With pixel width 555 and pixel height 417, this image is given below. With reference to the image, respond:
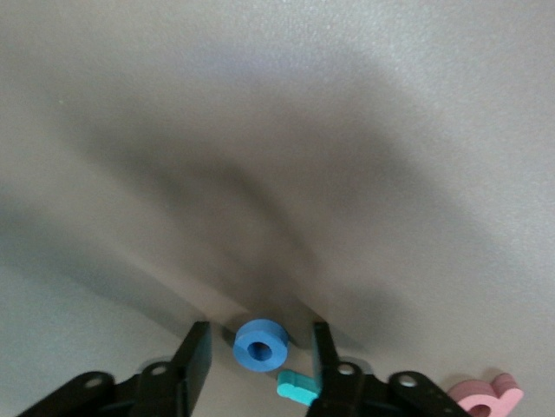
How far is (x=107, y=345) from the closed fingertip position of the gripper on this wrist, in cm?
7.5

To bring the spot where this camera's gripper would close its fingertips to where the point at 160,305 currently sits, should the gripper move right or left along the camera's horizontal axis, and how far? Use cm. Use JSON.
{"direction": "left", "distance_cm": 4.4}

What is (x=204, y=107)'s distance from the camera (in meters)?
0.120

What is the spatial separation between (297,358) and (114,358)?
92mm

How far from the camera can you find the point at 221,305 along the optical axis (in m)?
0.152

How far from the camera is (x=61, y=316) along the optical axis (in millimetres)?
160

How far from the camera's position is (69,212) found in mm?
139

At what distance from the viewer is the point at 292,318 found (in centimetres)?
15.2

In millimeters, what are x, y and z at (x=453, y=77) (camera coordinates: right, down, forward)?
(58, -45, 112)

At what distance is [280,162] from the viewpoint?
0.413ft

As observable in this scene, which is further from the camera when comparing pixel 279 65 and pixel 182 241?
pixel 182 241

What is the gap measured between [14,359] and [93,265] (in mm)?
79

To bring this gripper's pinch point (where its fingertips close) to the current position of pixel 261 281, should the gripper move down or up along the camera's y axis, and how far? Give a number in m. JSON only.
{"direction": "up", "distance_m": 0.033}

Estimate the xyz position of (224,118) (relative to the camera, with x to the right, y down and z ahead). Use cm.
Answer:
(-2.0, -3.4, 12.1)

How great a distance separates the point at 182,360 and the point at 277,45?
117 mm

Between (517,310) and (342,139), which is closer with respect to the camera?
(342,139)

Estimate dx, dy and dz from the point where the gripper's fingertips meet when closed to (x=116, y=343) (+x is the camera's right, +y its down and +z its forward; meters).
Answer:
(-0.070, 0.002, 0.000)

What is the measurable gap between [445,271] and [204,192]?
10.4 cm

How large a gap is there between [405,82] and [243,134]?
0.059m

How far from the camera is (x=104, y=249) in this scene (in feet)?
0.474

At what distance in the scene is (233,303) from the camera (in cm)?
15.1

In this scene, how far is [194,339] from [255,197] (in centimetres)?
6.5

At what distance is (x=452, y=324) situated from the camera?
0.148 m

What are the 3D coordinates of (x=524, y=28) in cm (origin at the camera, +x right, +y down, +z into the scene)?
(7.7, -5.8, 10.5)
